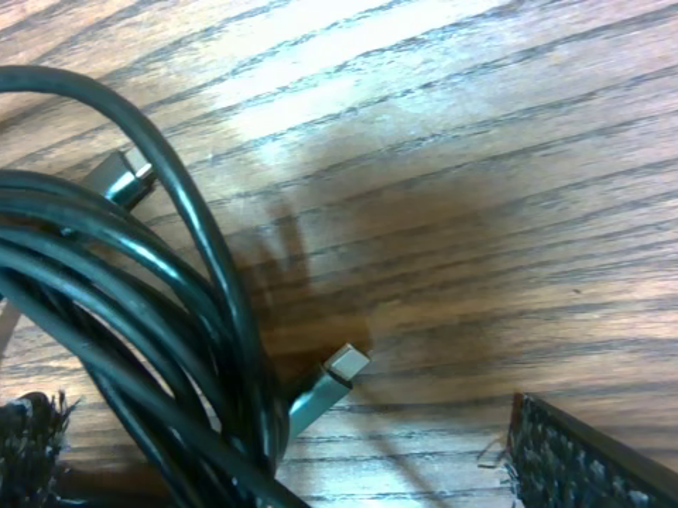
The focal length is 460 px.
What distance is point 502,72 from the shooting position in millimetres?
92

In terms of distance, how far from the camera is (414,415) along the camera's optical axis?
4.09 inches

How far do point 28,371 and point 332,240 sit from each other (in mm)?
87

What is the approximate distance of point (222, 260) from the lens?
80mm

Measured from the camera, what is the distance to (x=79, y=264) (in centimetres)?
7.9

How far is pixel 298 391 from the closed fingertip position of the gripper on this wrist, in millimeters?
7

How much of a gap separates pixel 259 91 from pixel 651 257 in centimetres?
8.5

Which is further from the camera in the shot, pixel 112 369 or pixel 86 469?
pixel 86 469

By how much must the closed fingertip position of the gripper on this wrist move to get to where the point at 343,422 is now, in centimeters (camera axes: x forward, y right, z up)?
(1.1, 1.1, -0.4)

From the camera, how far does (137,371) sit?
0.08 meters

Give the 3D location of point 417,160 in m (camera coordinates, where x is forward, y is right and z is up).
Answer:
(0.096, 0.016, 0.019)

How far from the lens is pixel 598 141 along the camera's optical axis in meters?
0.09

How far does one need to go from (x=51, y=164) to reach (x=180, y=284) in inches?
2.04

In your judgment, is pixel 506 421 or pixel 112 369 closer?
pixel 112 369

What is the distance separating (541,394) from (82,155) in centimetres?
11.5

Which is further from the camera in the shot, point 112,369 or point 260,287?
point 260,287

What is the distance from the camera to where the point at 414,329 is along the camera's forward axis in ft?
0.33

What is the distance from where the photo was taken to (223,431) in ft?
0.28

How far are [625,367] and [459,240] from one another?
0.04m

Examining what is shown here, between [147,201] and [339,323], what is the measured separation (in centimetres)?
5.2

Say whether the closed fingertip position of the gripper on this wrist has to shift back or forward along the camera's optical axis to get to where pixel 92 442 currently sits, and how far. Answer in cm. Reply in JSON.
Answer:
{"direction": "forward", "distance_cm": 1.8}

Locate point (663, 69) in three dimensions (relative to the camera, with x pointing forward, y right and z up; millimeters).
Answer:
(90, 59, 34)

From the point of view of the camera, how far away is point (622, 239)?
0.312 ft

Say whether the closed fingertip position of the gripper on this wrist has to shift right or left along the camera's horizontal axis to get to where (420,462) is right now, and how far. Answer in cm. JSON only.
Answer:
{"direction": "right", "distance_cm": 2.8}

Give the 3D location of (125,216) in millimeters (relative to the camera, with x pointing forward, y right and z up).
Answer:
(89, -43, 8)
